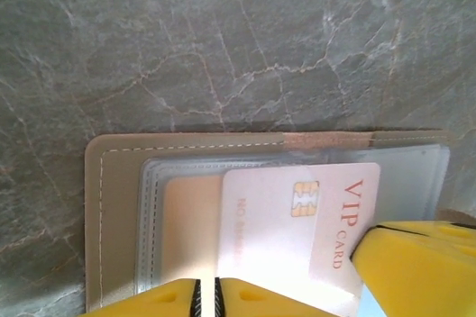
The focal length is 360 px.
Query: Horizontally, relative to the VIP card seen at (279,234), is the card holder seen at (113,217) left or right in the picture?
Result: left
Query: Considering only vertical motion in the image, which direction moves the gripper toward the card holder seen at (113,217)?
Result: up
